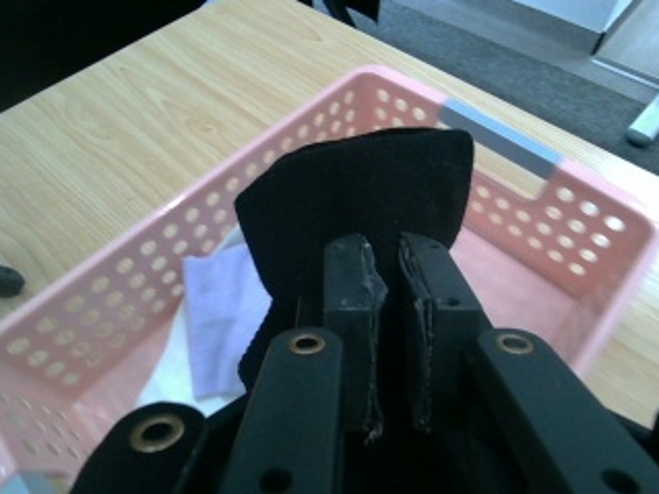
Is the separation between the basket located at <567, 220> and the camera under 530 millimetres? Reply YES or NO. -> YES
Is the separation between pixel <637, 114> and the camera under 900 millimetres? Reply YES or NO. -> NO
Is the separation between pixel <116, 69> and the camera under 920 millimetres? Reply YES or NO. -> YES
Is the separation between the black cloth located at <360, 201> and the camera under 70 millimetres? Reply YES or NO. -> NO
Is the separation between pixel <319, 133> and the camera under 100 millimetres? Reply YES or NO. -> NO
Is the separation between pixel <379, 56> and the camera under 1000 millimetres? Reply YES or NO. -> YES
Estimate the distance between the camera and pixel <21, 85>. Reply in plain English. -> Depth: 665 millimetres.
